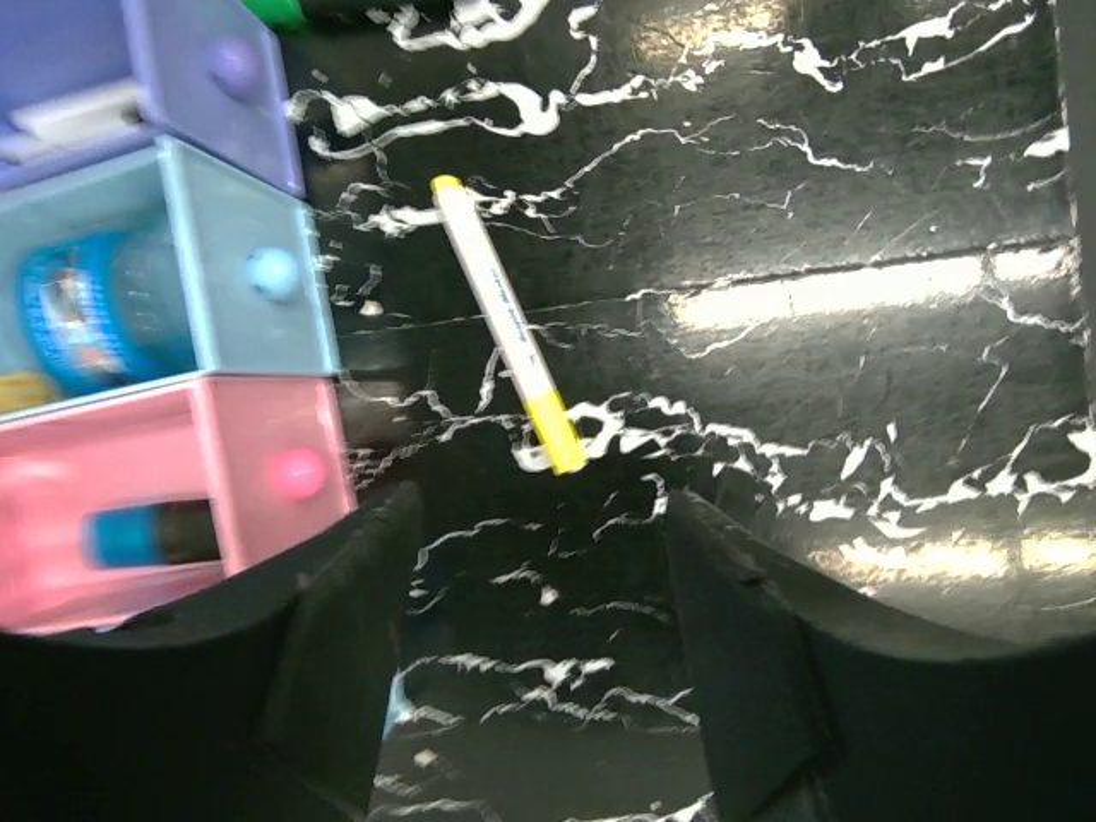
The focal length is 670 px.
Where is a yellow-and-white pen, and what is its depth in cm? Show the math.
Position in the image: (470, 238)
Edges: (442, 176), (573, 471)
Apparent size = √((573 − 442)² + (471 − 176)²) = 323 px
Actual size ≈ 12.6 cm
Distance = focal length × actual size / apparent size = 670 × 12.6 / 323 = 26.1 cm
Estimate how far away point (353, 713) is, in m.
0.096
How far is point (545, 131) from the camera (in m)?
0.256
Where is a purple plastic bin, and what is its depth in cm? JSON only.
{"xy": [74, 52], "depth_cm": 26.3}
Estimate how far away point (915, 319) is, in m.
0.234
